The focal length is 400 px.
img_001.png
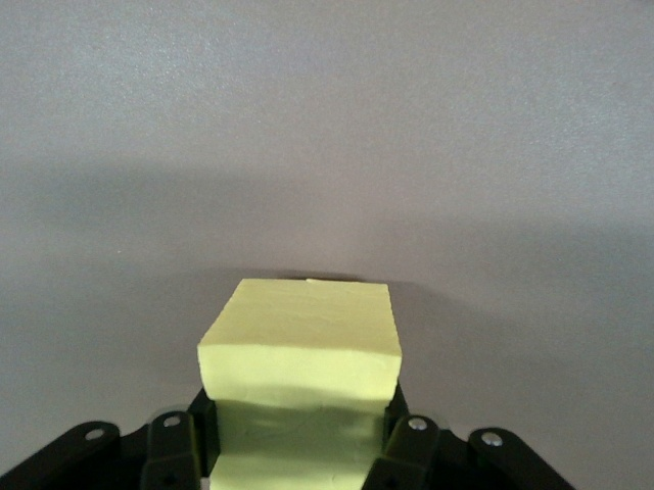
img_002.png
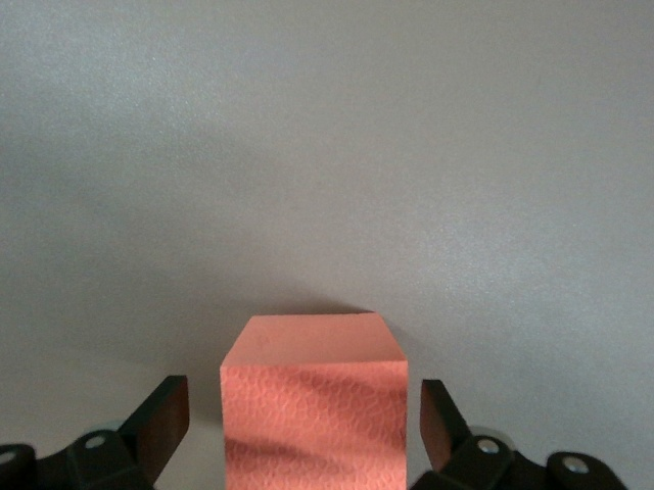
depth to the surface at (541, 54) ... 0.179 meters
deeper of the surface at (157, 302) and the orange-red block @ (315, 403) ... the surface at (157, 302)
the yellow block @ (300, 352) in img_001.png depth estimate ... 0.118 meters
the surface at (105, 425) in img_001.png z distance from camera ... 0.110 meters
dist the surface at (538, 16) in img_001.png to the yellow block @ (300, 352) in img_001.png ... 0.167 meters
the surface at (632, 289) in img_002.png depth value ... 0.191 meters
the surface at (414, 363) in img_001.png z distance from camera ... 0.207 meters
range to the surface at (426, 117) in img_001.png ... 0.179 meters
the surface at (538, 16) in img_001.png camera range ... 0.165 meters
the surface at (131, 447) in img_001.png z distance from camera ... 0.109 meters
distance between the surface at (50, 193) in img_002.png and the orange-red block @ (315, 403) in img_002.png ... 0.149 meters
